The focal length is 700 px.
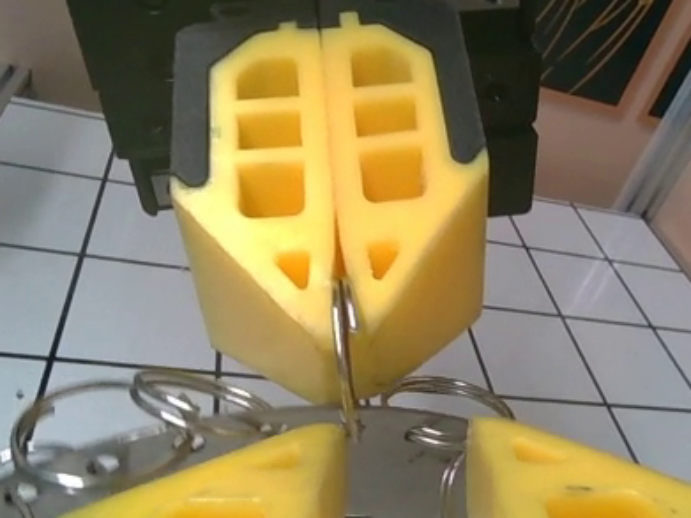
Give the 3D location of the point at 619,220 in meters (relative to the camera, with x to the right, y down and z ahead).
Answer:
(0.326, -0.046, 0.808)

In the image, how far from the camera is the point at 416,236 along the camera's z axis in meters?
0.10

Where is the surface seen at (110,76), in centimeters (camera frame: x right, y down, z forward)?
(-5.1, -4.0, 15.2)

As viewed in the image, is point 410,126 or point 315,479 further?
point 410,126

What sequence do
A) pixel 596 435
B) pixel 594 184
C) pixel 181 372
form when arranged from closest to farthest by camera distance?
1. pixel 181 372
2. pixel 596 435
3. pixel 594 184

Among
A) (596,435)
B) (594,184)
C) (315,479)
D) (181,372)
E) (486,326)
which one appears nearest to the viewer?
(315,479)

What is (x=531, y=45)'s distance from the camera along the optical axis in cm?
16.0

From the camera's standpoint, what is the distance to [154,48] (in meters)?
0.15

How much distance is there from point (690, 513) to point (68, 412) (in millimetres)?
400

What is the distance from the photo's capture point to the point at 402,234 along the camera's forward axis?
0.338 feet

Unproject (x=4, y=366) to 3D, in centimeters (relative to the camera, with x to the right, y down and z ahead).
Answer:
(-19.8, 6.2, 42.6)

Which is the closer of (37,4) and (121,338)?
(121,338)

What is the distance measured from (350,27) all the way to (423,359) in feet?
0.20

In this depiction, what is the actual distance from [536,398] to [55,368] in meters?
0.33

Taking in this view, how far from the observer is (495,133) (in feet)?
0.55

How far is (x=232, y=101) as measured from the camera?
0.385 ft

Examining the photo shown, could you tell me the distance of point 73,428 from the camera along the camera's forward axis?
40.7 cm

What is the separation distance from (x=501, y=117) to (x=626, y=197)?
2.553 ft

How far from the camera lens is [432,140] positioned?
11.1 centimetres

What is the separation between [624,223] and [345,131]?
76.7cm

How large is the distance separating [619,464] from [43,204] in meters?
0.54

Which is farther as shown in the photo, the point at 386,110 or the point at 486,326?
the point at 486,326

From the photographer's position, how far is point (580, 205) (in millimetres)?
808
